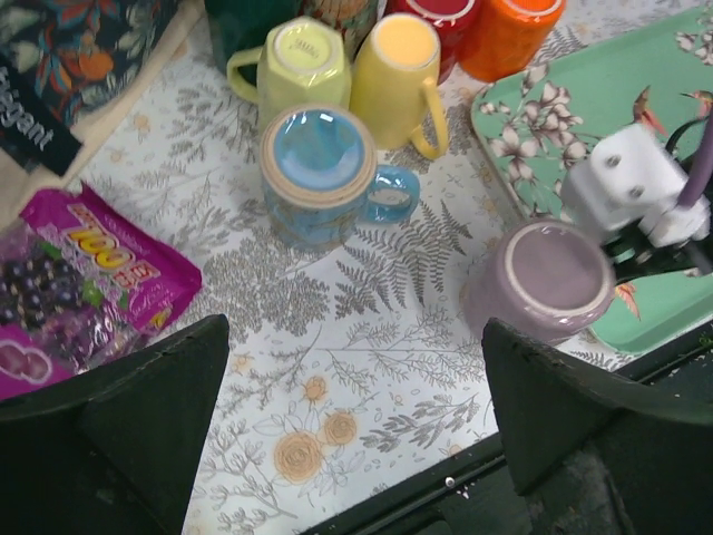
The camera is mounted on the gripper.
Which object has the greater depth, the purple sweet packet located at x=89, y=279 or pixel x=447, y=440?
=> Pixel x=447, y=440, I'd say.
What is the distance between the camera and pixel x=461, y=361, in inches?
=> 15.6 in from the camera.
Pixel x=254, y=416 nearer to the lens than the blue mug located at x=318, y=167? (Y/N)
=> N
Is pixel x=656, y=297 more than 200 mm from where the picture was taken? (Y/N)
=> Y
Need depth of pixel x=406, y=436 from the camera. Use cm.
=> I'd say 37.5 cm.
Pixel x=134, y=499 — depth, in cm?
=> I'd estimate 8.7 cm.
